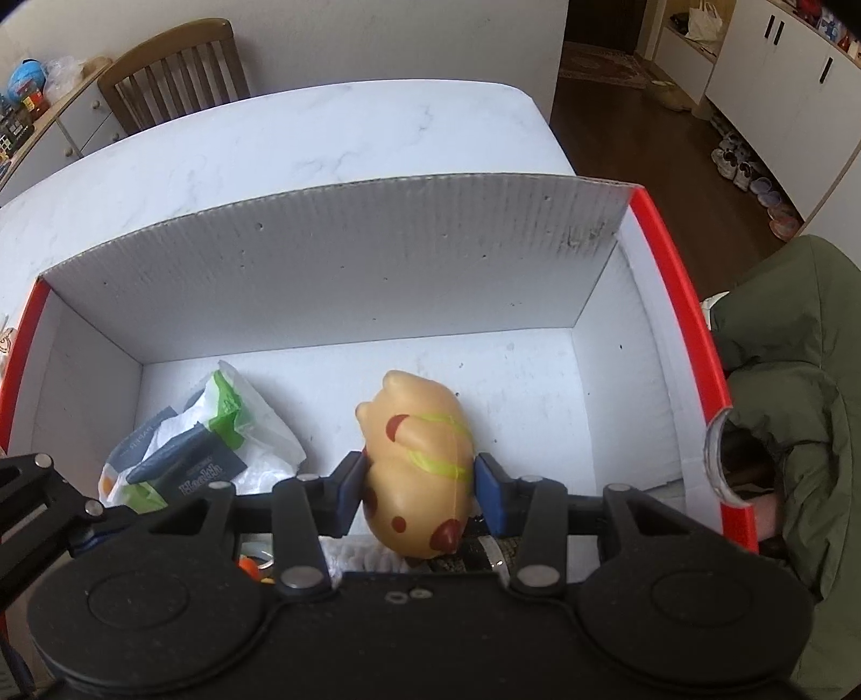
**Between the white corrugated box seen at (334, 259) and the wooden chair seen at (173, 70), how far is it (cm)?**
The white corrugated box seen at (334, 259) lies at a distance from the wooden chair seen at (173, 70) of about 117 cm.

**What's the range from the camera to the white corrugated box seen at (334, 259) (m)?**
The camera sees the white corrugated box seen at (334, 259) at a depth of 0.16 m.

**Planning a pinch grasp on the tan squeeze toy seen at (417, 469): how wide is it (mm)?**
The true width of the tan squeeze toy seen at (417, 469) is 36 mm.

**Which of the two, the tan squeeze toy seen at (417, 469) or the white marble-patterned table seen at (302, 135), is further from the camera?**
Comparing the white marble-patterned table seen at (302, 135) and the tan squeeze toy seen at (417, 469), the more distant object is the white marble-patterned table.

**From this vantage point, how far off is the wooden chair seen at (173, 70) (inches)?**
Measured from the camera, the wooden chair seen at (173, 70) is 28 in away.

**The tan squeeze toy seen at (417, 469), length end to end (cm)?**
The estimate for the length of the tan squeeze toy seen at (417, 469) is 7 cm.

